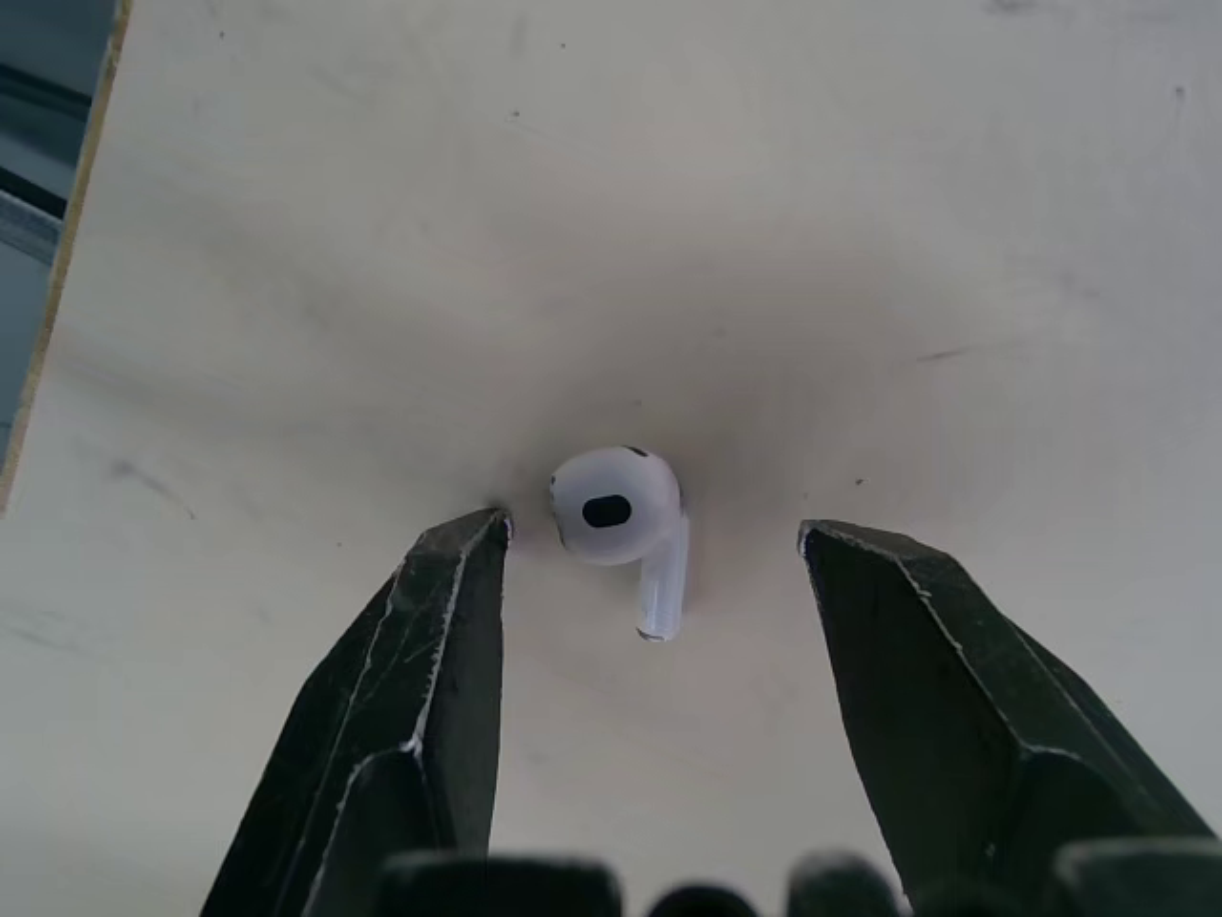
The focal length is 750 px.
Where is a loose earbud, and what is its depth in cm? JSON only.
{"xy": [615, 511], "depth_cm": 9.8}
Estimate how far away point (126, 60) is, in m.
0.081
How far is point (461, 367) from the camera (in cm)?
9.5
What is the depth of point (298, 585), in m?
0.107
